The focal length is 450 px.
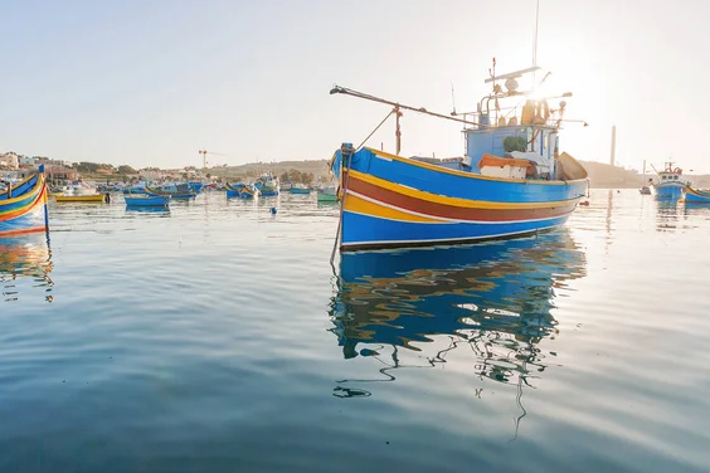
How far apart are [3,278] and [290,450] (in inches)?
468

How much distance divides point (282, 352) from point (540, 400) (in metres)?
3.30

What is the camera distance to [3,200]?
71.7 feet

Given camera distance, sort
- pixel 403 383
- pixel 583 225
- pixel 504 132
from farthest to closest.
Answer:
pixel 583 225 > pixel 504 132 > pixel 403 383

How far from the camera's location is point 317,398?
490 centimetres

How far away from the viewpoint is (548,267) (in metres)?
13.5

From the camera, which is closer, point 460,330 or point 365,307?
point 460,330

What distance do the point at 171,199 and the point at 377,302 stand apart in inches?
2856

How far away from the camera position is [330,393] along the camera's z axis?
16.5 feet

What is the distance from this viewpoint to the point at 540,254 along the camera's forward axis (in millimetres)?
16056

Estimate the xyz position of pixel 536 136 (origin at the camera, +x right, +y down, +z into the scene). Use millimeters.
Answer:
(9312, -5128, 23219)

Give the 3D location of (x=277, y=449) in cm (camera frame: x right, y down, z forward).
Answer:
(-66, 182, 389)

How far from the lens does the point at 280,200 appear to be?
229 ft

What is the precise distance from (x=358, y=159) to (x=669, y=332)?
10261 millimetres

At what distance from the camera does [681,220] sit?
107 ft

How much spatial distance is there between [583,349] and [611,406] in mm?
1902

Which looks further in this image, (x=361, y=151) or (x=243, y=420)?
(x=361, y=151)

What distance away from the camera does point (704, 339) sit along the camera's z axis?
278 inches

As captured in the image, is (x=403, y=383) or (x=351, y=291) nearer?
(x=403, y=383)

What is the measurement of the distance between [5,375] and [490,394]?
570 cm

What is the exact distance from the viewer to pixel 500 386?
5.18 m

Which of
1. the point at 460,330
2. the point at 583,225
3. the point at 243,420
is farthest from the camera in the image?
the point at 583,225

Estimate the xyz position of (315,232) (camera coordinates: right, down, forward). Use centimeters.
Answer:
(-214, -24, 2440)
